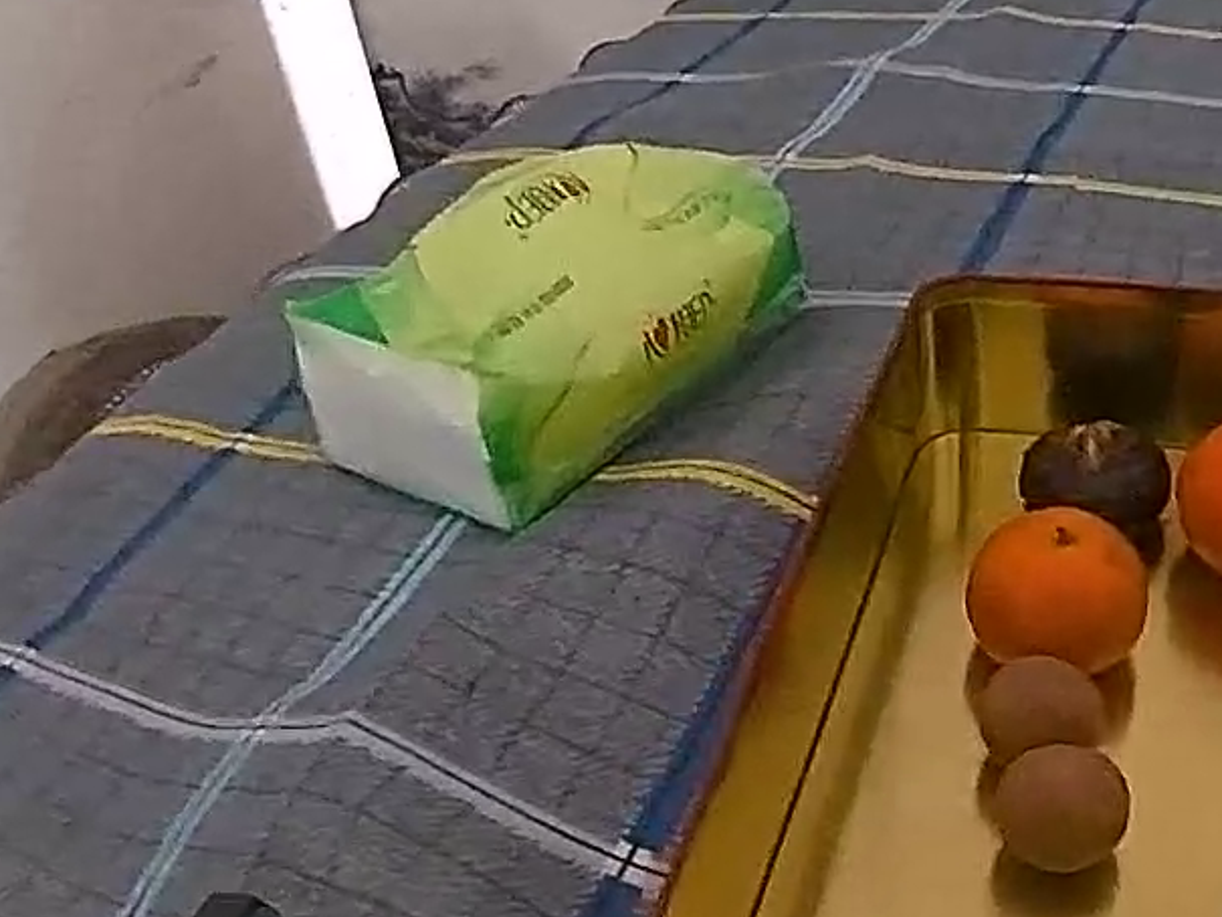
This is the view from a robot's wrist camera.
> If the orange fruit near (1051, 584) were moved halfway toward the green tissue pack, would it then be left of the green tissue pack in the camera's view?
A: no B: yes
A
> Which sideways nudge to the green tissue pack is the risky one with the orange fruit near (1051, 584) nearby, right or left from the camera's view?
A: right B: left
A
